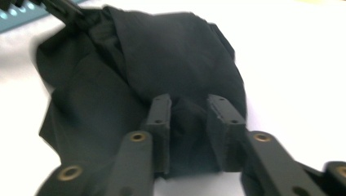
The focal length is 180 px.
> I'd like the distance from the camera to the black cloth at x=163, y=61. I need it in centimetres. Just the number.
16.9
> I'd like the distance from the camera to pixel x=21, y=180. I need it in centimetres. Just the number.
14.8
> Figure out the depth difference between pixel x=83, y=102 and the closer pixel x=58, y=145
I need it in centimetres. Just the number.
2.3
